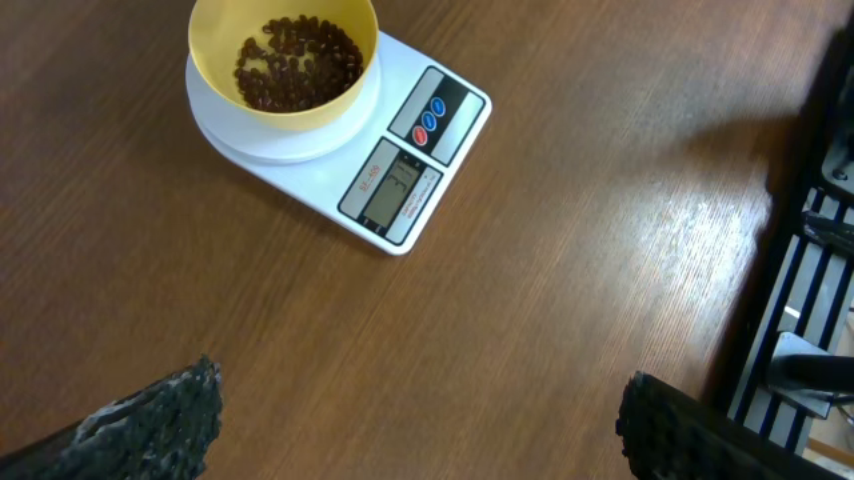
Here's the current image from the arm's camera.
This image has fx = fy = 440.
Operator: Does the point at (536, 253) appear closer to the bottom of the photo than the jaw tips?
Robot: No.
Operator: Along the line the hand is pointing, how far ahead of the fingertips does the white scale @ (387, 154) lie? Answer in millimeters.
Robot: Around 256 millimeters forward.
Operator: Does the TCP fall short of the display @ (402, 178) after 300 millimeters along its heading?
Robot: no
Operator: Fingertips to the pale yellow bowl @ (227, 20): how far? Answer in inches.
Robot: About 12.1 inches straight-line.
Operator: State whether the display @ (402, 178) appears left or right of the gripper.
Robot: The answer is left.
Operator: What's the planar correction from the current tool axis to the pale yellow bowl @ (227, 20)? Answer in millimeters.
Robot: It's 139 millimeters left and 78 millimeters up in the gripper's frame.
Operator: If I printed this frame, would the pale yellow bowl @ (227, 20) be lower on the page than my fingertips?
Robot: No.
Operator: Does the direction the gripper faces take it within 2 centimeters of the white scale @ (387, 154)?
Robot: no
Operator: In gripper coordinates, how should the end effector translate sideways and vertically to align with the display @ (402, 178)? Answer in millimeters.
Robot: The in-plane displacement from the gripper axis to the display @ (402, 178) amounts to 19 millimeters left and 30 millimeters down.
